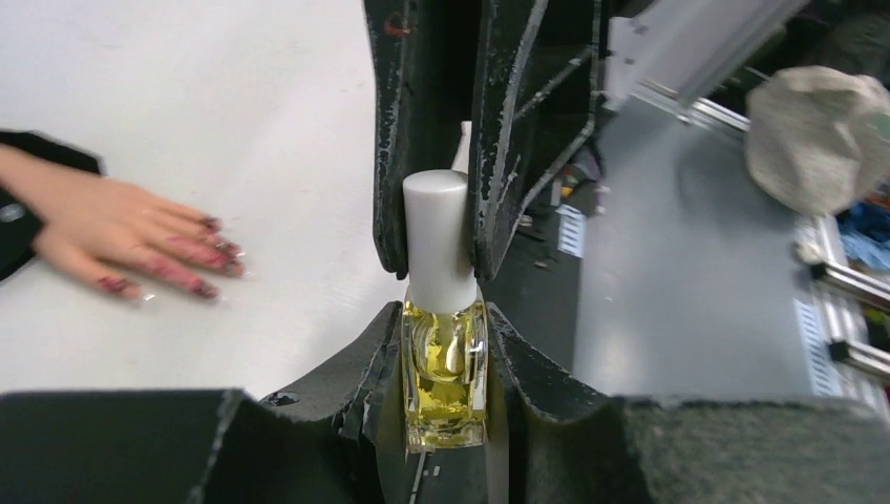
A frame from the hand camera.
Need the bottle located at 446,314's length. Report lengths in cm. 7.1 centimeters
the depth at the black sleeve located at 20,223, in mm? 336 millimeters
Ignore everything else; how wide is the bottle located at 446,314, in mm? 22 millimeters
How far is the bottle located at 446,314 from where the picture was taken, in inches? 4.7 inches
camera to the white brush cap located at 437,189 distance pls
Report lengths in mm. 104 millimeters
